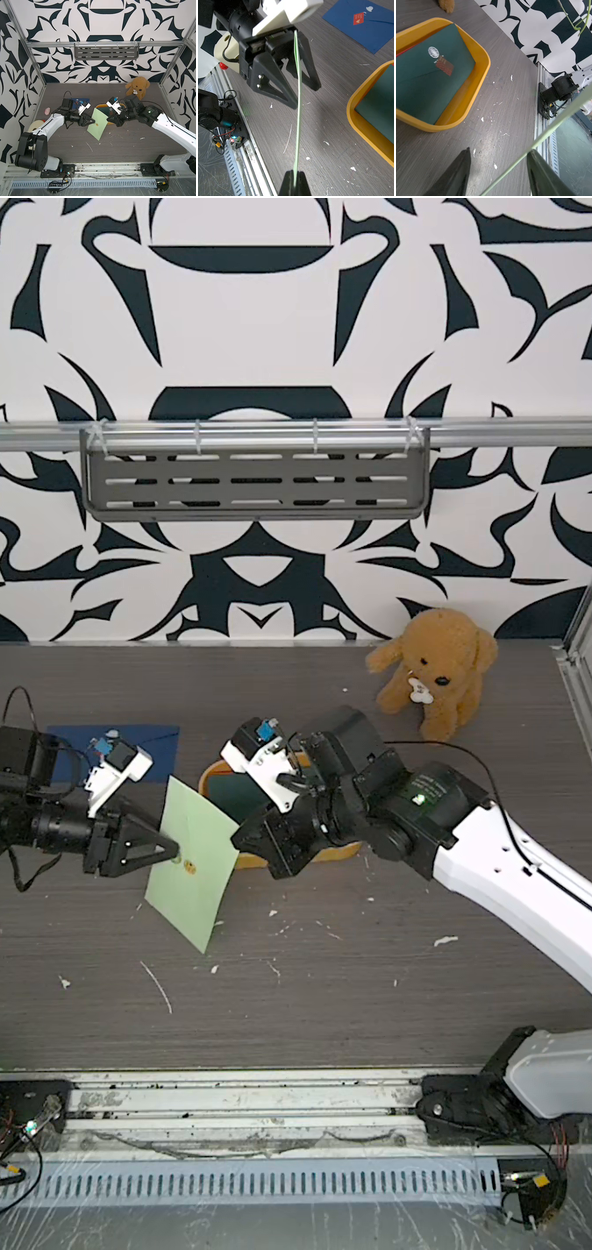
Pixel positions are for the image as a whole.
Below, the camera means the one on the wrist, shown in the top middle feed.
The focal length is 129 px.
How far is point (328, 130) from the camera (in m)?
0.33
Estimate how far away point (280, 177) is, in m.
0.35
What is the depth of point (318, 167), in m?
0.32
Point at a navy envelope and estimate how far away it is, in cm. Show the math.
Pixel: (369, 27)
Opposite edges: (352, 38), (376, 4)
Size in the image = √((376 - 352)² + (38 - 4)²) = 42 px
True size ≈ 11.4 cm
Distance from the camera = focal length · true size / size in the image = 129 · 11.4 / 42 = 35.0 cm
